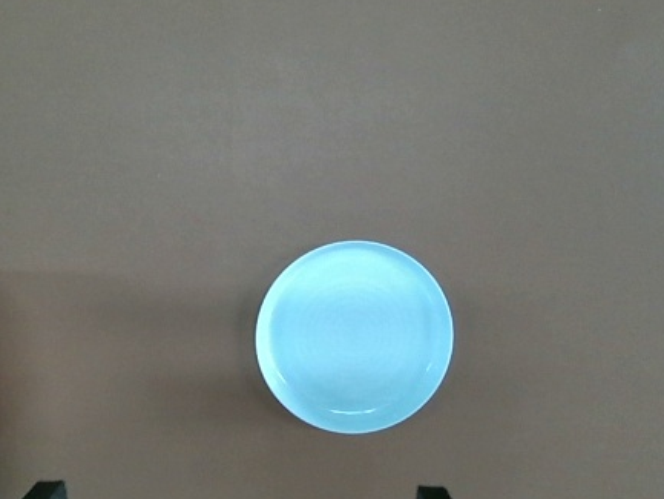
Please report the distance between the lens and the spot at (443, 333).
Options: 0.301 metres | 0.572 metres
0.572 metres
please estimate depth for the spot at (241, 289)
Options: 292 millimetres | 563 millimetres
563 millimetres
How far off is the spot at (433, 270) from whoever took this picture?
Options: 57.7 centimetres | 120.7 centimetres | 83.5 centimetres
57.7 centimetres
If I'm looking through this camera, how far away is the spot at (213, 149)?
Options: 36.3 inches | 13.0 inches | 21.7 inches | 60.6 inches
21.7 inches
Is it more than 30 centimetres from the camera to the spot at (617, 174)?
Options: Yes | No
Yes
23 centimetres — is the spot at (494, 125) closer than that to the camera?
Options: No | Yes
No
